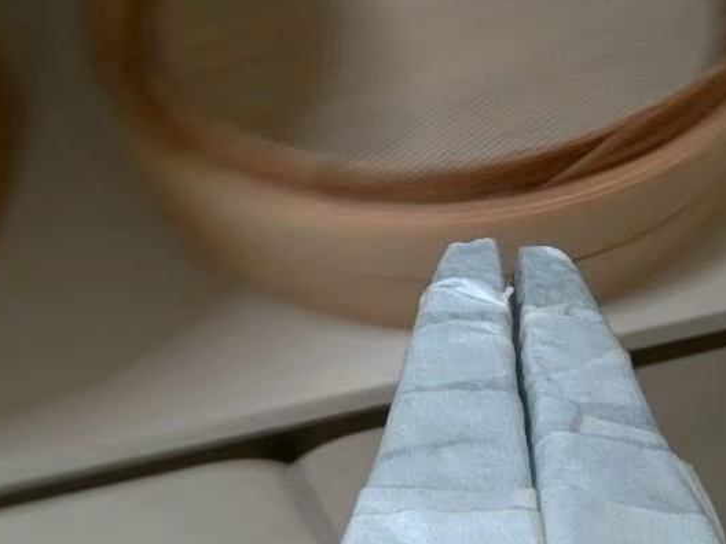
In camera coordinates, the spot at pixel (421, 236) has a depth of 29 centimetres.
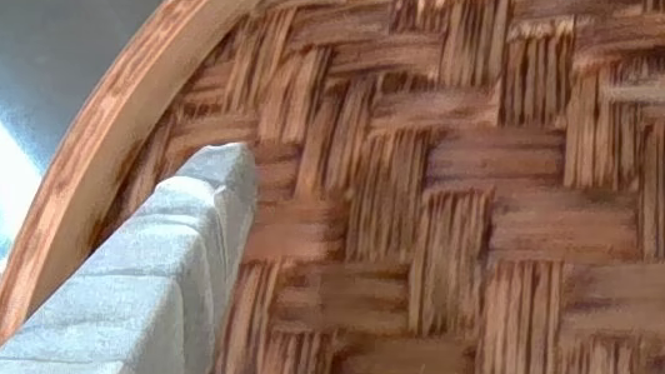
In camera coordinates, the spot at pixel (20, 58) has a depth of 31 centimetres.
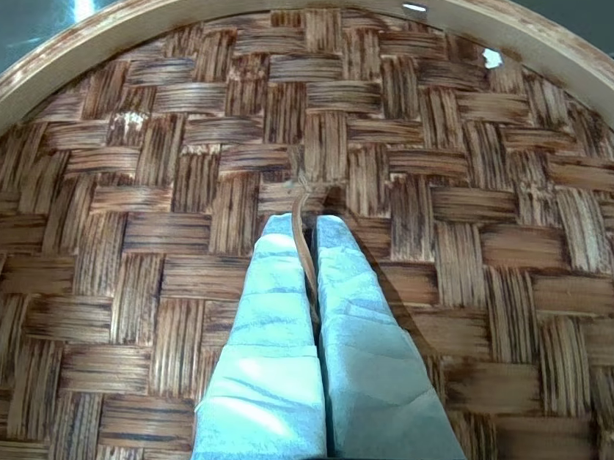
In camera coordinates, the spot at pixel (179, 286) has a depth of 14 centimetres.
